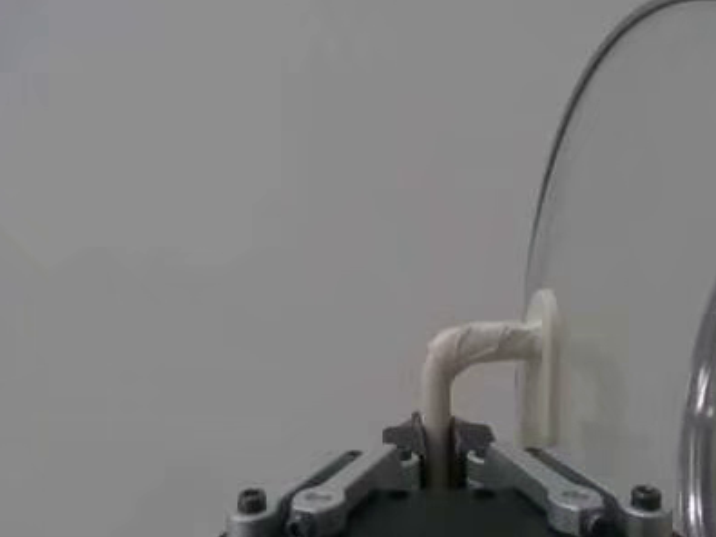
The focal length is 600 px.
Prompt: From where this photo was taken, how far away is point (296, 240)?
Response: 57.7 centimetres

Prompt: What's the camera depth reading for point (445, 195)?
Response: 57.7 centimetres

Prompt: I'm wondering how far point (448, 102) is from point (87, 532).
Response: 52.8 centimetres

Prompt: Please tell me the depth of point (111, 430) as seen from the camera.
Response: 56.0 centimetres

Prompt: how far between point (445, 195) and point (111, 430)
Response: 38.2 centimetres

Prompt: how far apart point (145, 414) and point (296, 392)
Response: 14.0 centimetres

Prompt: How much distance separates the camera from point (145, 414)?
Response: 56.1 centimetres

Prompt: what is distance of point (87, 532) to the camera
Response: 54.9 centimetres

